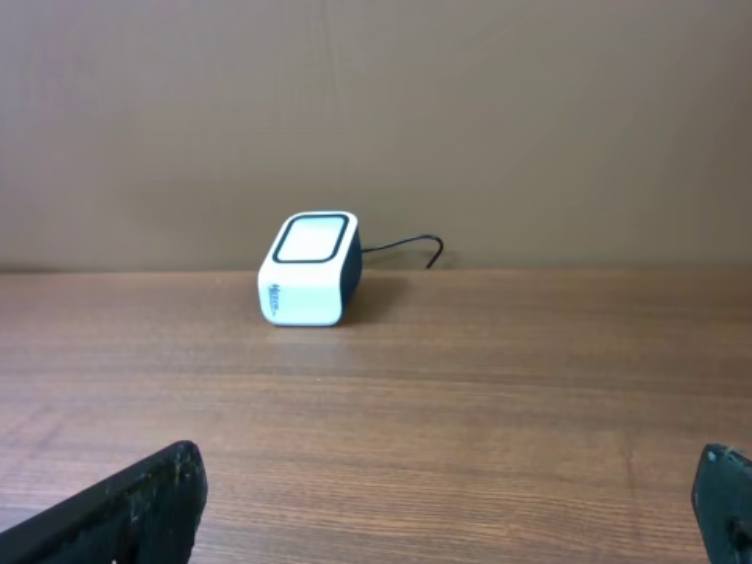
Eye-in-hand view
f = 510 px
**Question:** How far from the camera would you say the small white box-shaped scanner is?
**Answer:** 51.2 centimeters

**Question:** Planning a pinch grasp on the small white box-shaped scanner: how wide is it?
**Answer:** 10.3 centimeters

